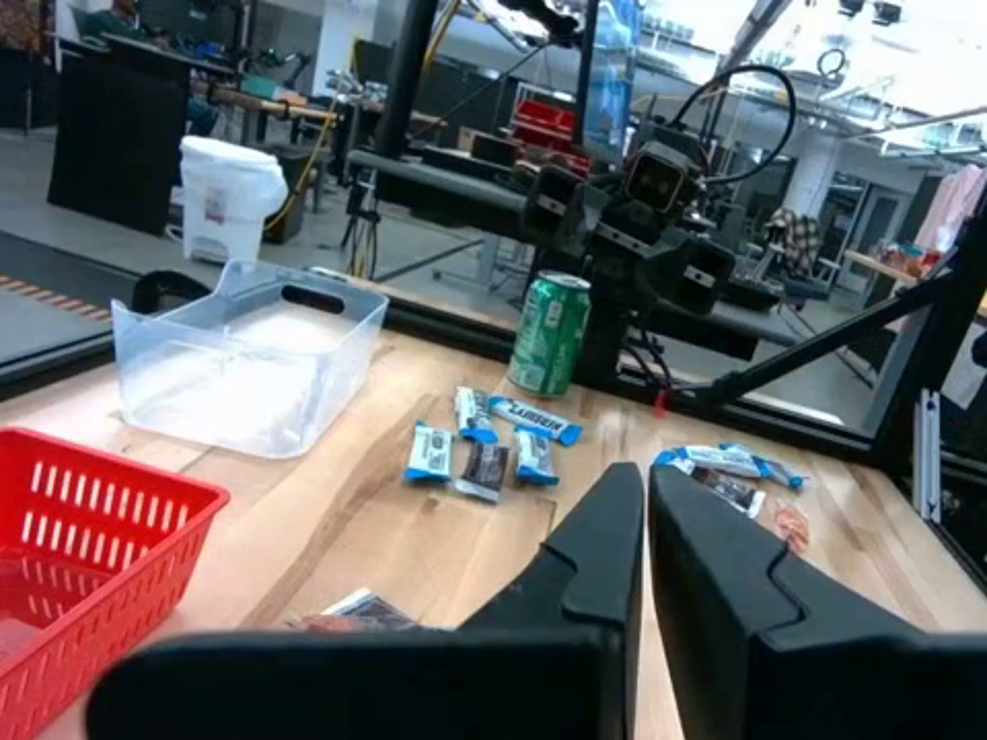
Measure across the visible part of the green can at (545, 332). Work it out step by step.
Physical size ≈ 6.1 cm
Opposite edges: (521, 326), (580, 341)
Size in the image = √((580 − 521)² + (341 − 326)²) = 61 px
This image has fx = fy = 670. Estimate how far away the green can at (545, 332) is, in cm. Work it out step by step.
Depth = focal length × physical size / size in the image = 670 × 6.1 / 61 = 67.0 cm
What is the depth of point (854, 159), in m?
4.22
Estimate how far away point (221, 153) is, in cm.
339.2
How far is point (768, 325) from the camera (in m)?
1.11
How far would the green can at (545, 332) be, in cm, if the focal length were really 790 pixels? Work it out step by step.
Depth = focal length × physical size / size in the image = 790 × 6.1 / 61 = 79.0 cm
